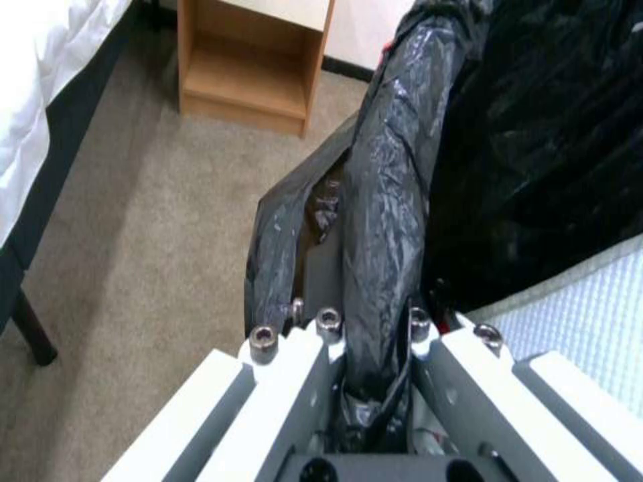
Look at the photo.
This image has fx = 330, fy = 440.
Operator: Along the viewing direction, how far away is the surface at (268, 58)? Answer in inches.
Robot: 44.7 in.
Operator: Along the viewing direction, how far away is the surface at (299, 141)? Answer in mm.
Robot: 1075 mm.
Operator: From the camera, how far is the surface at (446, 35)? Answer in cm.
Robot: 11.9 cm.
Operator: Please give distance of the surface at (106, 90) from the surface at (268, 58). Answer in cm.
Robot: 49.7 cm.
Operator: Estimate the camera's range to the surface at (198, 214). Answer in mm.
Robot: 806 mm.
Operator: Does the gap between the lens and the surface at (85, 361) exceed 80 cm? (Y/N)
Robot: N.
